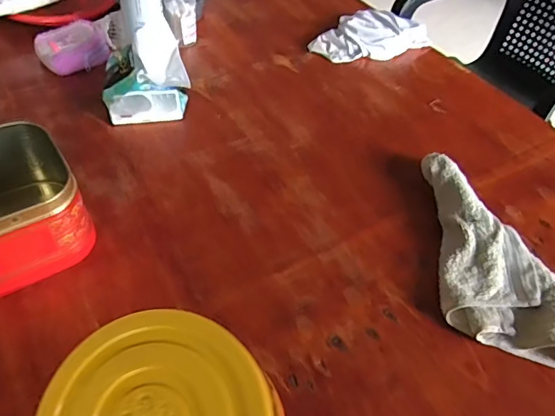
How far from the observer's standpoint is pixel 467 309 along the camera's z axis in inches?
19.77

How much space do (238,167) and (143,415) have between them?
0.410 meters

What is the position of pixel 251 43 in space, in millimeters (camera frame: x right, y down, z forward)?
(-47, -292, 862)

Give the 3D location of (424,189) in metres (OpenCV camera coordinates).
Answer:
(0.190, -0.024, 0.631)

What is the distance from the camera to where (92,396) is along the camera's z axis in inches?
11.04

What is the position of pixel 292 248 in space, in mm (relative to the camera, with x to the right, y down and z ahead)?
(18, 48, 559)

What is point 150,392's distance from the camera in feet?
0.917

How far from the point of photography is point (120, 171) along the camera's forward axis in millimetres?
619

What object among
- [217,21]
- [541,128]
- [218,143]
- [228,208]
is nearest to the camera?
[228,208]

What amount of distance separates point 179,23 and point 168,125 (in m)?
0.227

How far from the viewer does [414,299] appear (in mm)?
520

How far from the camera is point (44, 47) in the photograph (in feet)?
2.531

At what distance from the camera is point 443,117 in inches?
29.68

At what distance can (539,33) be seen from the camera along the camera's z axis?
3.789ft

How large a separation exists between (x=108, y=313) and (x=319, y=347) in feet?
0.706

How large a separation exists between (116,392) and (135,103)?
1.570 feet

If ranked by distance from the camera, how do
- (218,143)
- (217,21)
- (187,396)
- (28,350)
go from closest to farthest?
(187,396) → (28,350) → (218,143) → (217,21)

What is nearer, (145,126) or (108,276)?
(108,276)

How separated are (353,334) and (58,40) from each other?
2.153 ft

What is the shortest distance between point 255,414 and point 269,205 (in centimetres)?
35.4

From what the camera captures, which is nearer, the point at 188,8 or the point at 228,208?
the point at 228,208

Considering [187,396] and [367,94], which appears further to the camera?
[367,94]

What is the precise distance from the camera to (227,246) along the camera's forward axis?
0.549 meters
